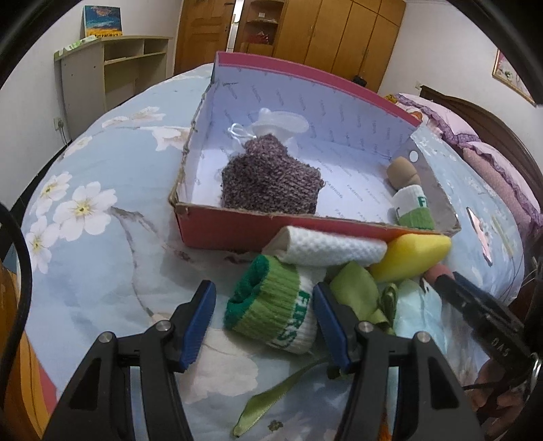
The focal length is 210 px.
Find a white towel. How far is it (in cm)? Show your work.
Location: (295, 245)
Edge pixels: (321, 266), (327, 233)
Size in the image = √((327 - 321)² + (266 - 233)²) = 34 px
Physical size ≈ 1.8 cm
Depth = focal length × physical size / size in the image = 210 × 1.8 / 34 = 11.1 cm
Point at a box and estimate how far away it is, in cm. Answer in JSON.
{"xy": [357, 130], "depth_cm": 23.2}
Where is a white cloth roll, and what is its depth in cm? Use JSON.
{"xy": [410, 198], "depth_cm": 16.8}
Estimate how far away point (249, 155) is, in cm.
12.2
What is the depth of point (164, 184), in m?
0.153
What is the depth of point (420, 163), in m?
0.215
